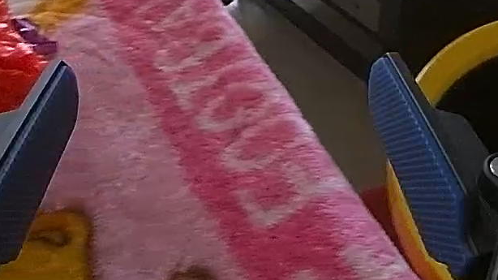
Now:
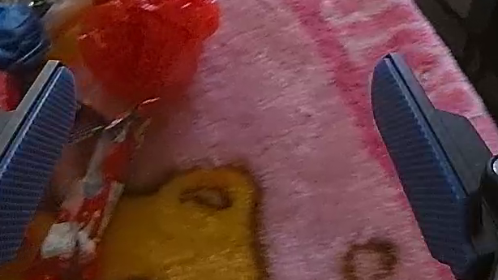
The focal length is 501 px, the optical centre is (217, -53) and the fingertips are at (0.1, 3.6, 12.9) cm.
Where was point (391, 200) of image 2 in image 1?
[210, 231]
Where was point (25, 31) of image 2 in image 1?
out of view
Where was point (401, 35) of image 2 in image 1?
[226, 75]
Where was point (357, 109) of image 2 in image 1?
[180, 150]
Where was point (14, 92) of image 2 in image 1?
out of view
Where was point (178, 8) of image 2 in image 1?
[10, 76]
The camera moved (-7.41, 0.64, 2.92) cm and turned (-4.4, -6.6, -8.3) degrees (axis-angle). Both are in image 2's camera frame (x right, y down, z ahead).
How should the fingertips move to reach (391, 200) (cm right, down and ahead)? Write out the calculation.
In image 1: (210, 231)
Lens distortion: too large to triangulate
Depth by eye ≈ 19.1 cm
Right of the camera ≈ 7.7 cm
Down from the camera ≈ 11.2 cm
Offset = (right, down, depth) − fingertips = (7.7, 11.2, 19.1) − (0.1, 3.6, 12.9) = (7.6, 7.6, 6.2) cm
Between the fingers? no
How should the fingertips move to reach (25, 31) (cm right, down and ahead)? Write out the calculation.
In image 1: out of view, so can't triangulate
Depth by eye ≈ 25.4 cm
Right of the camera ≈ -10.4 cm
Down from the camera ≈ 4.5 cm
Offset = (right, down, depth) − fingertips = (-10.4, 4.5, 25.4) − (0.1, 3.6, 12.9) = (-10.5, 0.9, 12.5) cm
Between the fingers? no
